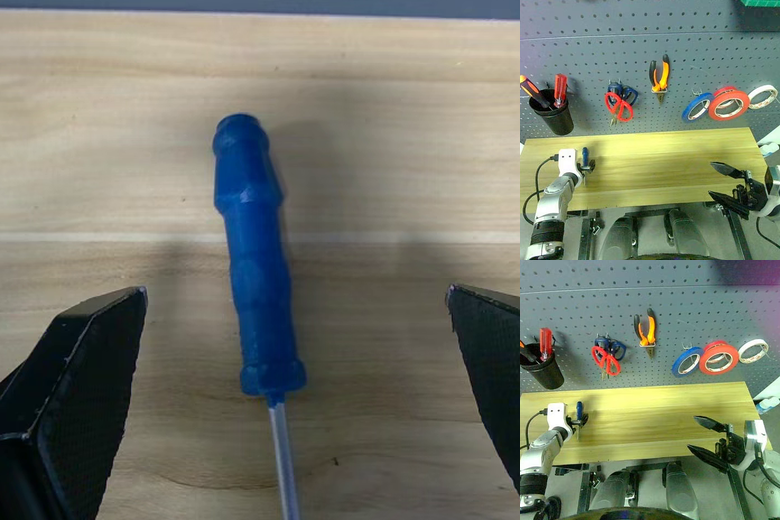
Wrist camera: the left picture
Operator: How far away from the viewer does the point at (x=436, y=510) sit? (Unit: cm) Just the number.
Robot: 12.2
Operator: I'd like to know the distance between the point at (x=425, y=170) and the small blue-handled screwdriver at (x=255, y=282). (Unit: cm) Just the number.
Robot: 8.2
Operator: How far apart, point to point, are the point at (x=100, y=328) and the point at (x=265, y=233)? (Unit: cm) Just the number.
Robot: 6.4
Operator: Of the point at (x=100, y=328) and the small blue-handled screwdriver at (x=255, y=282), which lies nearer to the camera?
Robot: point at (x=100, y=328)
